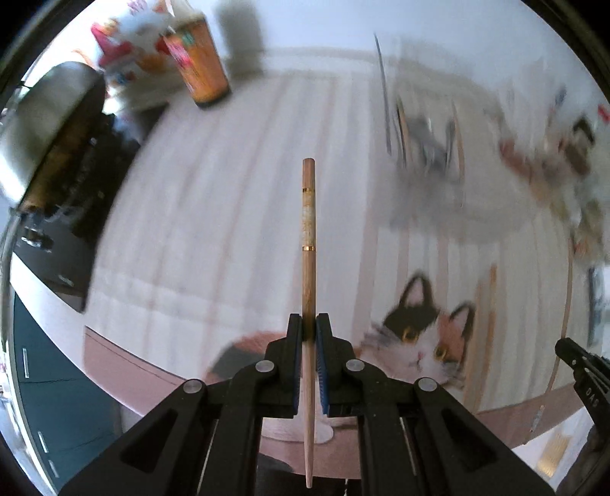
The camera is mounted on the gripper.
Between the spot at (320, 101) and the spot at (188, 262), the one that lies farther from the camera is the spot at (320, 101).
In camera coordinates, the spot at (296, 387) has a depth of 72 millimetres.
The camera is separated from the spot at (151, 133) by 308 millimetres.
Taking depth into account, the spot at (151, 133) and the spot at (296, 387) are 455 millimetres apart.
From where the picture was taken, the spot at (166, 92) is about 346 millimetres away.
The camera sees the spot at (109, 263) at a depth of 244 millimetres.
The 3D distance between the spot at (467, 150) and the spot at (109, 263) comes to 550 millimetres.
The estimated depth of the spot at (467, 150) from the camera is 259 millimetres.
